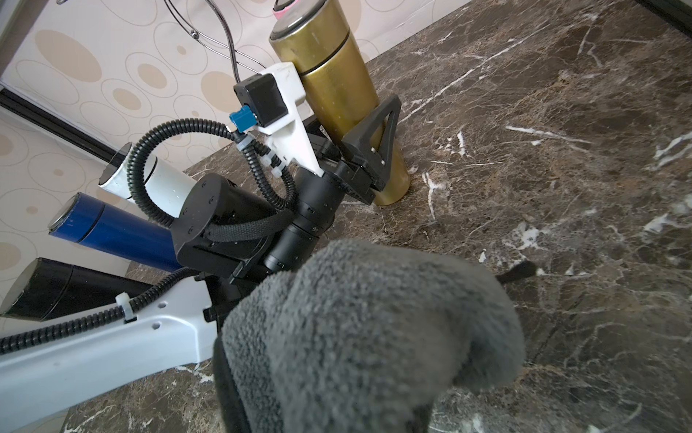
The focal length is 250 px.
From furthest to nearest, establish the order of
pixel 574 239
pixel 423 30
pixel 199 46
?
pixel 199 46, pixel 423 30, pixel 574 239

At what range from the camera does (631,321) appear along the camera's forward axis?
0.636ft

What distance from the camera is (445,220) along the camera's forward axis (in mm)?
299

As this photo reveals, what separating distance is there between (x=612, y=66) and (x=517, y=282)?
267 mm

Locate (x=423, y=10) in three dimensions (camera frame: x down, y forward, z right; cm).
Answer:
(-39.1, 49.7, 15.9)

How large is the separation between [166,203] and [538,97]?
499 mm

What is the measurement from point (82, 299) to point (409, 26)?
0.690 meters

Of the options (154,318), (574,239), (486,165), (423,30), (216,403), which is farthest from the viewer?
(423,30)

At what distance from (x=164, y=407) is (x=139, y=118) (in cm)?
66.6

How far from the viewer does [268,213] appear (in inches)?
8.55

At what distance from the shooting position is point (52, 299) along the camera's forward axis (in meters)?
0.273

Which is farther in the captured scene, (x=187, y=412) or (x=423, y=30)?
(x=423, y=30)

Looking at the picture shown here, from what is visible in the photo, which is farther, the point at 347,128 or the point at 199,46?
the point at 199,46

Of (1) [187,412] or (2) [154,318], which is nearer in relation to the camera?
(2) [154,318]

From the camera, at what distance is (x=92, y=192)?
27.37 inches

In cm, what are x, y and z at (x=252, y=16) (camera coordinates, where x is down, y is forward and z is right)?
(-38.3, 49.8, -19.3)

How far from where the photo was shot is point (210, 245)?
187mm

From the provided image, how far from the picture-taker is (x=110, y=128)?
27.11 inches

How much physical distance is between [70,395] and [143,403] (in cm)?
35.4

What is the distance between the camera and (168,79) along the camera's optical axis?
58.9 centimetres

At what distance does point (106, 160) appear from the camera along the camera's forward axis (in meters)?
0.732

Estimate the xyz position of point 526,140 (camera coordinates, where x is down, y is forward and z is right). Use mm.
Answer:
(-85, 295, 216)

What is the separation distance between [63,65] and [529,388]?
985mm
